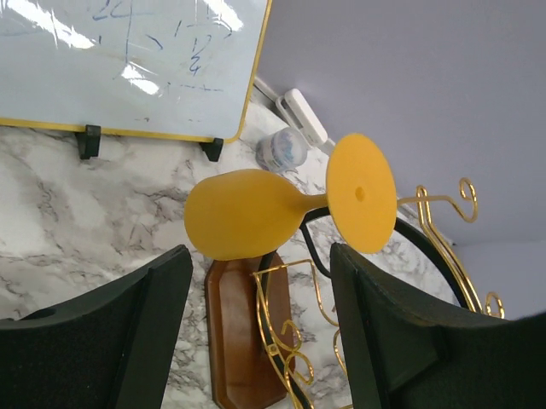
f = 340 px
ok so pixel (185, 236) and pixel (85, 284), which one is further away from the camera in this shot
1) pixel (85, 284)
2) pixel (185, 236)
2)

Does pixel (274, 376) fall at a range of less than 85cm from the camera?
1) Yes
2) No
1)

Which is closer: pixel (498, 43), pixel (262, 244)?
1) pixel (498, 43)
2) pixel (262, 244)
2)

